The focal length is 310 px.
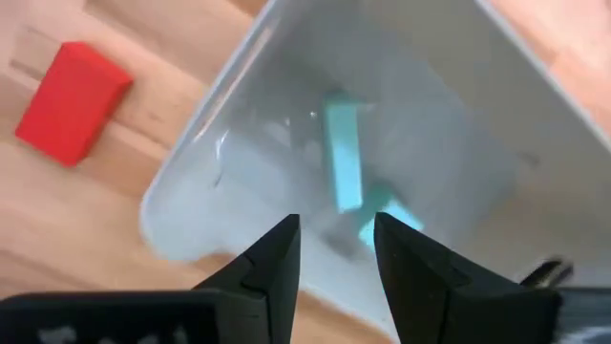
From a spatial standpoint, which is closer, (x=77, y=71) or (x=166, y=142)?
(x=77, y=71)

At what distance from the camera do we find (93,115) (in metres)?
0.161

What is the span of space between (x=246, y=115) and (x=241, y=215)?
2.70 inches

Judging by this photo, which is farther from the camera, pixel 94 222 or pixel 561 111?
pixel 94 222

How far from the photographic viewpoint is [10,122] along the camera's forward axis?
0.570ft

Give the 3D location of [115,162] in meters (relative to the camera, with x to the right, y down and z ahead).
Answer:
(-0.121, -0.006, 0.188)

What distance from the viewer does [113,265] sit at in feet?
0.712

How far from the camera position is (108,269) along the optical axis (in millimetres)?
218

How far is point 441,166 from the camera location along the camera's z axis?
0.206 metres

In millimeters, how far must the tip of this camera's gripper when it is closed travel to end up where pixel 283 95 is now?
99

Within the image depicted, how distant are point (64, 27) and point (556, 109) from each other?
0.871ft

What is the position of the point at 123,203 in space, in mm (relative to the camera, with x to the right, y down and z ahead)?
(-122, 19, 199)

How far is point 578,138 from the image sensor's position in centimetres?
16.5

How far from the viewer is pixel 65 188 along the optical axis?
0.192m

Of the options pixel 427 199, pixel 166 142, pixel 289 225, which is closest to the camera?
pixel 289 225

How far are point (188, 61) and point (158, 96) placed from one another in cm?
2.7

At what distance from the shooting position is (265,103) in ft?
0.594

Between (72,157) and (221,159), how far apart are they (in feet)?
0.261

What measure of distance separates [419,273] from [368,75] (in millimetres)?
133

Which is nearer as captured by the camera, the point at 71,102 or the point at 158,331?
the point at 158,331

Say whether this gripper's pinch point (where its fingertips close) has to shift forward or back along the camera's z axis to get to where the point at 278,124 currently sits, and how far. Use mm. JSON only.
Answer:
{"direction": "forward", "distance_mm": 77}

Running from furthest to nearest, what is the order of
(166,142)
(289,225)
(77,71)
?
(166,142), (77,71), (289,225)

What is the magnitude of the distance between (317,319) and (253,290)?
21.9 cm

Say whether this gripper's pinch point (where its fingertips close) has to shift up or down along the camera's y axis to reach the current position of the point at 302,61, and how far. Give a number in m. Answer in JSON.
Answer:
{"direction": "up", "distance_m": 0.081}

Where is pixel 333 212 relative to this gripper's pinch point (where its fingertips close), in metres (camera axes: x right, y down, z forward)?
(0.004, 0.009, 0.105)

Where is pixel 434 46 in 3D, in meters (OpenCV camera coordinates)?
(0.068, -0.070, 0.169)

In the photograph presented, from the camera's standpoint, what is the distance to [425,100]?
0.185m
